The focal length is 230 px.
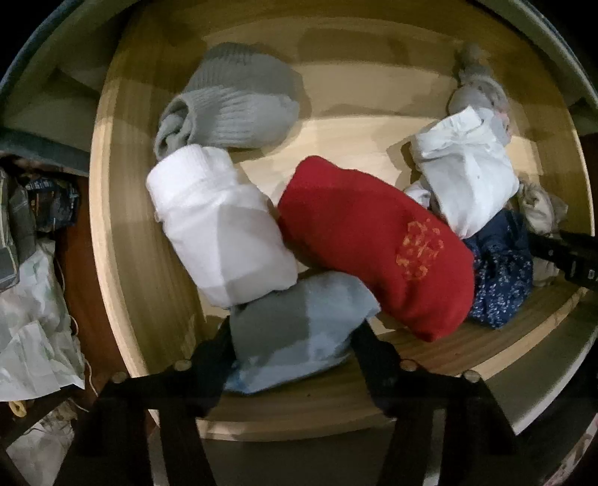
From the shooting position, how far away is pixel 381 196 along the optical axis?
10.5 cm

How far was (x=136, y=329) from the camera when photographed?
3.42 inches

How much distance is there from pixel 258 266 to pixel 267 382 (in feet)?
0.184

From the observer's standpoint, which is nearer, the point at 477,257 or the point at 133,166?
the point at 133,166

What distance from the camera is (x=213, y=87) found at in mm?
89

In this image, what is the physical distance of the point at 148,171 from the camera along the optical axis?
4.27 inches

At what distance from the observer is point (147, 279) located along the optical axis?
10.2 cm

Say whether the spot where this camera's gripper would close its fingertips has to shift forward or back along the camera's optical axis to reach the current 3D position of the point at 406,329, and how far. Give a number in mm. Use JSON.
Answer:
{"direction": "forward", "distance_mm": 23}

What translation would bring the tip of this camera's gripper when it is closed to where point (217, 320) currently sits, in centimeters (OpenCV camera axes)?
(-5.5, 1.1, 2.3)

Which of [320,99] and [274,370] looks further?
[320,99]

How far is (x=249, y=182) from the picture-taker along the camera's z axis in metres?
0.143

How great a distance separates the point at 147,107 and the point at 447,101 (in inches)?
9.18

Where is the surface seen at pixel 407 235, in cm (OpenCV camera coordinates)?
(5.4, -1.0, 10.2)

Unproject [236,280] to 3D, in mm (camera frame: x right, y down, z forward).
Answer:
(-27, 11, 103)

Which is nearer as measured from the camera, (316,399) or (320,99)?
(316,399)

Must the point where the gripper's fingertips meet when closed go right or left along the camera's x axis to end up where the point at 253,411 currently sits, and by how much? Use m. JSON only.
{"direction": "left", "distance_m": 0.020}

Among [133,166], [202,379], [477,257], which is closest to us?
[202,379]

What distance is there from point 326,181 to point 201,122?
0.070 meters

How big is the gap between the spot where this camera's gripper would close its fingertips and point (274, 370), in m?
0.040

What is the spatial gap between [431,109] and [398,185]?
8.2 centimetres

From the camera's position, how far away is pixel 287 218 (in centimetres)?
11.6

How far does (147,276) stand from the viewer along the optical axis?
10.2 cm

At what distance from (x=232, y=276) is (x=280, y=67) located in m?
0.131

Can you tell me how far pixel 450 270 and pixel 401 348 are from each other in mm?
61

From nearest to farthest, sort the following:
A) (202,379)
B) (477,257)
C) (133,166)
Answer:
(202,379), (133,166), (477,257)

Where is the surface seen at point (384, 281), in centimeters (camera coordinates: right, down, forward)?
(4.4, 1.2, 10.8)

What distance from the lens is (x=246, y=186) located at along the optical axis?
11.0 centimetres
